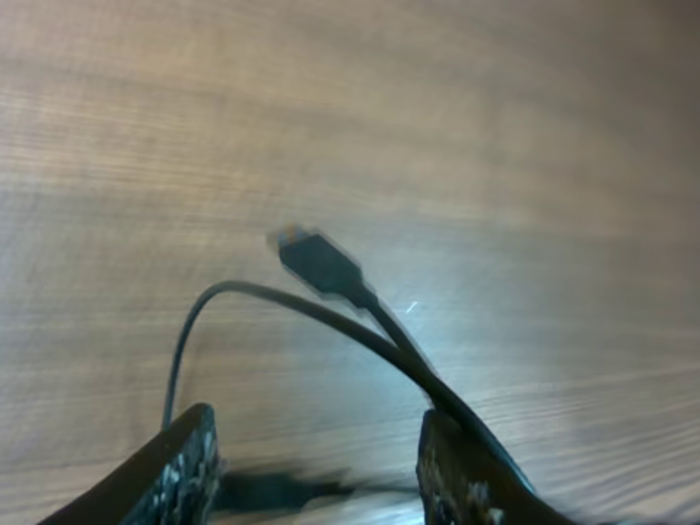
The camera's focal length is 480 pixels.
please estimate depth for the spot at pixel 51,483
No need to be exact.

around 19 cm

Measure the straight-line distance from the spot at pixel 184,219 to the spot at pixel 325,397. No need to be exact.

around 12 cm

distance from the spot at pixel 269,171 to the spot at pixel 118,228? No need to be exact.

around 8 cm

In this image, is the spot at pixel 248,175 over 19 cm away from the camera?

yes

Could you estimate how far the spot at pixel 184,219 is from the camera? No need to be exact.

around 23 cm

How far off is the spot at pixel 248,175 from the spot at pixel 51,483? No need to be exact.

around 17 cm

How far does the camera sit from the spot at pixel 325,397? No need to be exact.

around 26 cm

